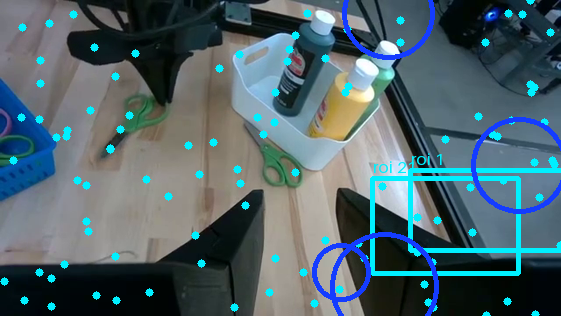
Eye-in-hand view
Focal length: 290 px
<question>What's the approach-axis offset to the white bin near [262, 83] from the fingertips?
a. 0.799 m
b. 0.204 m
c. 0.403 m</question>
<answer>c.</answer>
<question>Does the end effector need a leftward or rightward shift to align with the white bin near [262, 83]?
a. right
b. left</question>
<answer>b.</answer>
